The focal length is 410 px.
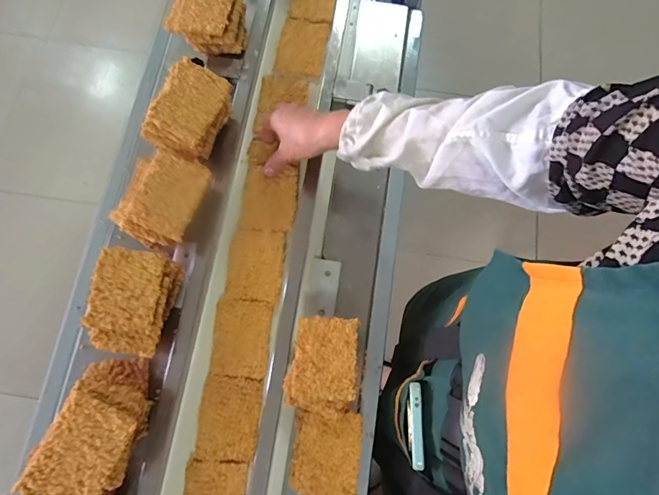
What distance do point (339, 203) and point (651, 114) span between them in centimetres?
35.4

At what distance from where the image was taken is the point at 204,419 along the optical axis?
0.47 meters

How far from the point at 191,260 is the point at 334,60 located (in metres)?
0.34

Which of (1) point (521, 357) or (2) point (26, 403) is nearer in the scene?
(1) point (521, 357)

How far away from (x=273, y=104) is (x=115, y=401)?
40.8 cm

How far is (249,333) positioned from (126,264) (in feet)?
0.52

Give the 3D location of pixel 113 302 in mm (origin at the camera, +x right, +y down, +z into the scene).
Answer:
(-232, 59, 446)

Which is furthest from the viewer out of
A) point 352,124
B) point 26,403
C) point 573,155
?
point 26,403

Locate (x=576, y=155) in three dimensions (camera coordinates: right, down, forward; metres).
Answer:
(0.169, -0.063, 0.284)

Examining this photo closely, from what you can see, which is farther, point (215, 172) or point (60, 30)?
point (60, 30)

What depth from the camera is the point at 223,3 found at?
21.80 inches

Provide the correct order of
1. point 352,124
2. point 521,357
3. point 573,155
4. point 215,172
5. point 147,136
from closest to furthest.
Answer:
point 521,357 < point 573,155 < point 352,124 < point 147,136 < point 215,172

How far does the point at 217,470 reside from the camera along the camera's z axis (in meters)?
0.47

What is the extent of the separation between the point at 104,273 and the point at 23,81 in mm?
1417

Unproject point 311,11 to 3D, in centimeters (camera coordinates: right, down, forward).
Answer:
(-2.6, -35.2, 61.8)

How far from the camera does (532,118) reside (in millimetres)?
323

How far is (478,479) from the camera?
0.26 metres

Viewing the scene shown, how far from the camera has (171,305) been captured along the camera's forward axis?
0.50 m

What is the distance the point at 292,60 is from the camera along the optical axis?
599mm

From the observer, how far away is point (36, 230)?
1.31m

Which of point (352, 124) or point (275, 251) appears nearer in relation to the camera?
point (352, 124)

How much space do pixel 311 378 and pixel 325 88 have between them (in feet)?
1.27

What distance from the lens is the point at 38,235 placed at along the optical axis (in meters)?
1.31
